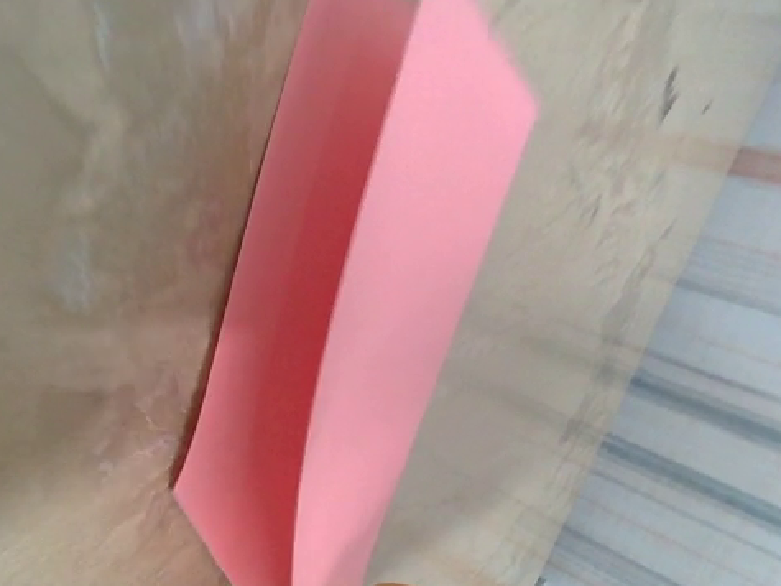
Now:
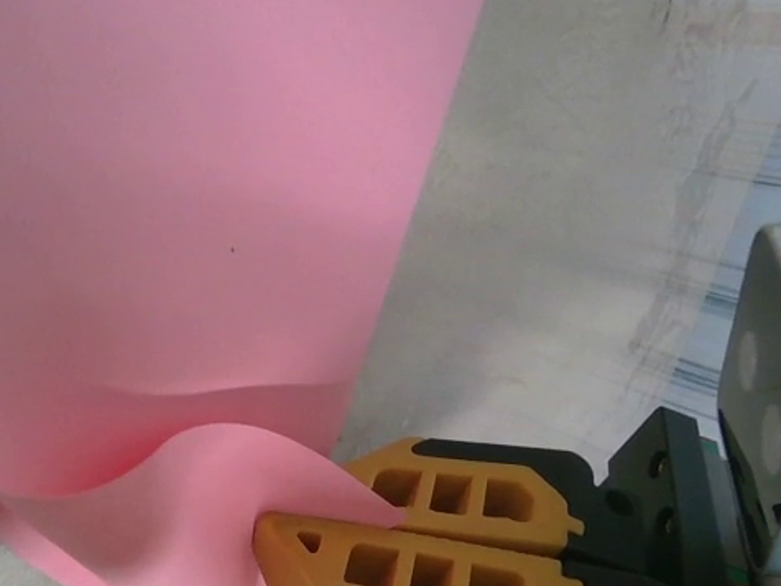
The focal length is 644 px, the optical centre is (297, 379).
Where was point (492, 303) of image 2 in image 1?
[442, 451]
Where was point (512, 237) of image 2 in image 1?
[461, 402]
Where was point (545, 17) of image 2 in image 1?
[495, 252]
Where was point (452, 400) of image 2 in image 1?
[405, 528]
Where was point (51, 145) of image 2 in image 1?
[150, 460]
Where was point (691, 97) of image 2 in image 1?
[617, 253]
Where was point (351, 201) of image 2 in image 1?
[340, 423]
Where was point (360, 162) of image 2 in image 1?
[349, 396]
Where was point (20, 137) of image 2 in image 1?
[132, 462]
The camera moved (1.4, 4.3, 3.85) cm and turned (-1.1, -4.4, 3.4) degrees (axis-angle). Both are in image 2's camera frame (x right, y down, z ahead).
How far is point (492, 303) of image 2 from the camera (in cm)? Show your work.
Match in image 1: (442, 451)
Lens distortion: small
Corrected for the turn = (442, 451) rotated by (1.1, 4.4, -3.4) degrees = (498, 430)
Shift in y = 430 - 303 = 127 px
Pixels from centre = 430 - 379 = 51 px
Depth = (focal length * move down - pixels from centre * move ahead) / shift = (644 * 4.3 - 51 * 3.85) / 127 = (2769.2 - 196.35) / 127 = 2572.85 / 127 = 20.3 cm
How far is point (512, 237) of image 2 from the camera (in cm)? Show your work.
Match in image 1: (461, 402)
Lens distortion: small
Corrected for the turn = (461, 402) rotated by (1.1, 4.4, -3.4) degrees = (515, 379)
Shift in y = 379 - 237 = 142 px
Pixels from centre = 379 - 379 = 0 px
Depth = (focal length * move down - pixels from centre * move ahead) / shift = (644 * 4.3 - 0 * 3.85) / 142 = (2769.2 - 0) / 142 = 2769.2 / 142 = 19.5 cm
